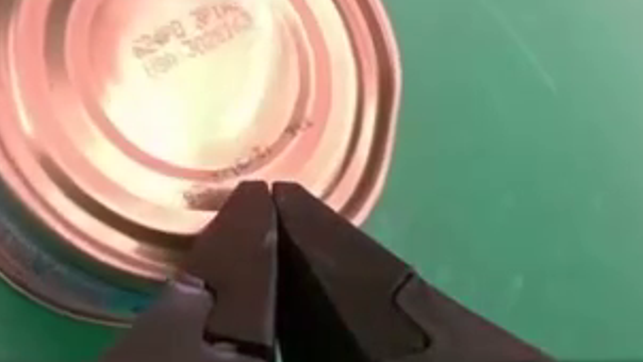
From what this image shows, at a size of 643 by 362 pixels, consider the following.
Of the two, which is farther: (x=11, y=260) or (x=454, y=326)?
(x=11, y=260)

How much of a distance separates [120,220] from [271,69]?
34 mm

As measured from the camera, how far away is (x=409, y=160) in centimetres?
16.0

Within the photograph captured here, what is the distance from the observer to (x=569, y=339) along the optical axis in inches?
6.45

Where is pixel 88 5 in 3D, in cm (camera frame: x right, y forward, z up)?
(-3.5, 9.8, 2.6)

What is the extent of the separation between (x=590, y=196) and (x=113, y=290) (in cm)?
12.3

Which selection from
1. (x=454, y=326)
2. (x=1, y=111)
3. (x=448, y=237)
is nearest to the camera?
(x=454, y=326)

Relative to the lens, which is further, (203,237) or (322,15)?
(322,15)

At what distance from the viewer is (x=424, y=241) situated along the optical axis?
15.5cm

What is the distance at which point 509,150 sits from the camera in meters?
0.173

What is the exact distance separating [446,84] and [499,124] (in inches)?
0.63

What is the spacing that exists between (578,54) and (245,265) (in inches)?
5.73

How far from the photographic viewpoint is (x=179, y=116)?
0.101 metres

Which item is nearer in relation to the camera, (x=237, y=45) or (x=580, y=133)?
(x=237, y=45)

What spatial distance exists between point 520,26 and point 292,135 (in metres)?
0.104

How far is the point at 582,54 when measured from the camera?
0.641 ft

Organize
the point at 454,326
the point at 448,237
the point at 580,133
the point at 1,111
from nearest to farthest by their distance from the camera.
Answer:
the point at 454,326 → the point at 1,111 → the point at 448,237 → the point at 580,133

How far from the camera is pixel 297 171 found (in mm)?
107

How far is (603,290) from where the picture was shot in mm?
172

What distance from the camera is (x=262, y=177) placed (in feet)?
0.342

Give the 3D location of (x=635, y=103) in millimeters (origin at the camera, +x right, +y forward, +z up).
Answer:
(81, 198, 21)

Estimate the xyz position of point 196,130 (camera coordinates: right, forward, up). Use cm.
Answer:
(-1.9, 10.2, 0.7)
